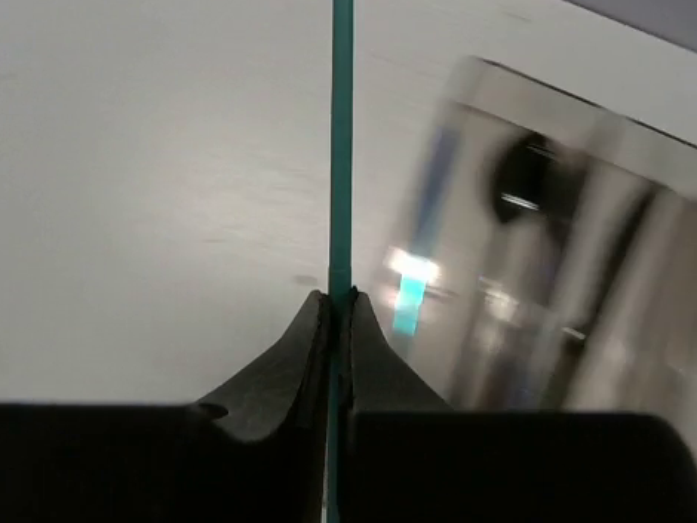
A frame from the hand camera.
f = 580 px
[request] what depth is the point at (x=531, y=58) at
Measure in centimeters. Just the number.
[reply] 34.9
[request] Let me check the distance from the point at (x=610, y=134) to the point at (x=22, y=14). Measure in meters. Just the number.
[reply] 0.354
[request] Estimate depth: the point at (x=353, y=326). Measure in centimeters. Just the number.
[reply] 11.6
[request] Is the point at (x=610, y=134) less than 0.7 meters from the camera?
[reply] yes
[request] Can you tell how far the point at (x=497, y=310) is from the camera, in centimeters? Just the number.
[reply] 33.7
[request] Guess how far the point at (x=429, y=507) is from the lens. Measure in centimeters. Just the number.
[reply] 3.1
